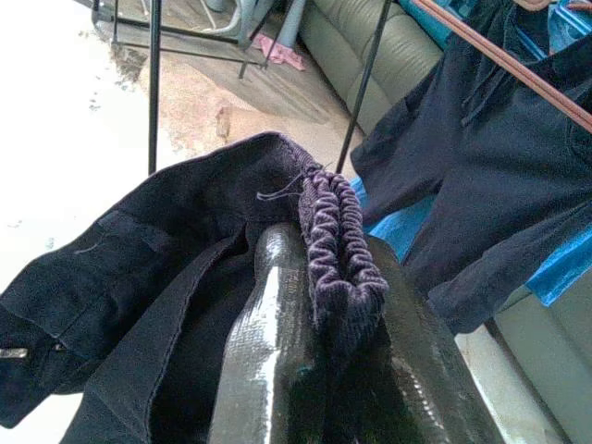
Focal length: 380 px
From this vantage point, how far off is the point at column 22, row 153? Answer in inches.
32.0 in

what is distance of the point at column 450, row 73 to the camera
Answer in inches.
20.1 in

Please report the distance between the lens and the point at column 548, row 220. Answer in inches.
17.4 in

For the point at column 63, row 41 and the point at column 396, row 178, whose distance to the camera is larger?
the point at column 63, row 41

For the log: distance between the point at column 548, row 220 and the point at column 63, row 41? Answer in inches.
47.9 in

